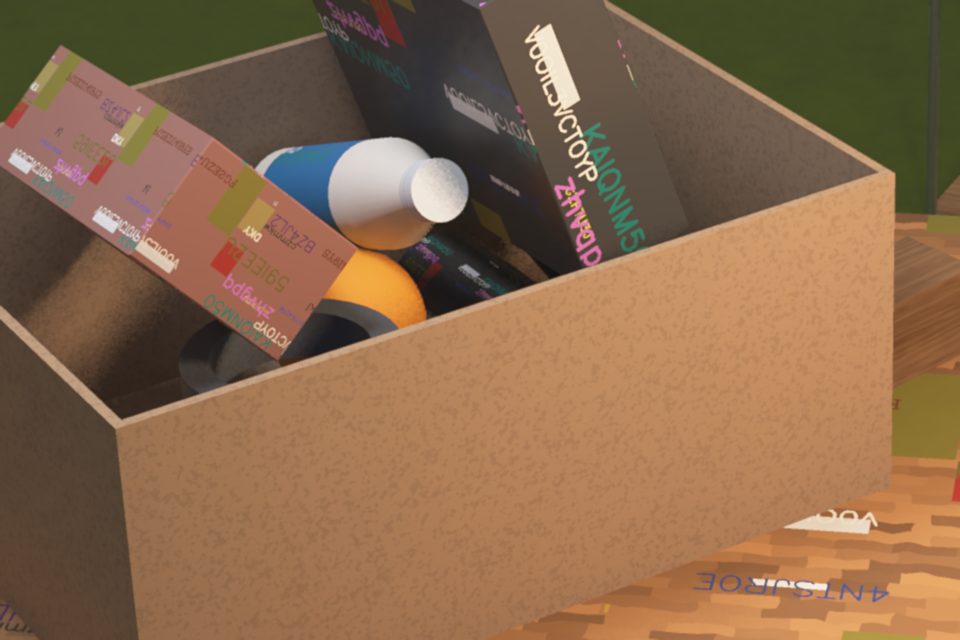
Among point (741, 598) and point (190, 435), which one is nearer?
point (190, 435)

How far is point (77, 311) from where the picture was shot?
5.901 ft

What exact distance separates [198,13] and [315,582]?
2.453 m

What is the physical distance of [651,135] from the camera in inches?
65.17

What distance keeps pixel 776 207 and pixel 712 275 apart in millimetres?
44

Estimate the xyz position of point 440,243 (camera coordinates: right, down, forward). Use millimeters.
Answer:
(-20, -39, 1827)

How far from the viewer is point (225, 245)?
5.232ft

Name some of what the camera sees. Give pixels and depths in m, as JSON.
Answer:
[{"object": "box", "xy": [172, 201], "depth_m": 1.574}]

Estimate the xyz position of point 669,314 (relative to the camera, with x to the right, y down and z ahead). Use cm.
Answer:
(8.6, -0.2, 160.8)

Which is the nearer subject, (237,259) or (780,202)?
(237,259)

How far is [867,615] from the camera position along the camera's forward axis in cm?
163.1

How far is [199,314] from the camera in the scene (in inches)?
72.39

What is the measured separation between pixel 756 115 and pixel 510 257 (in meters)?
0.244

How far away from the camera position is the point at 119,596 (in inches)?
60.20

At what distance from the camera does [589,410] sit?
5.267 feet

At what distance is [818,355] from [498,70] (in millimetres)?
207

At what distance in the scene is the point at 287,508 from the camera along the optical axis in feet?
5.043

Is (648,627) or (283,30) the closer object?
(648,627)
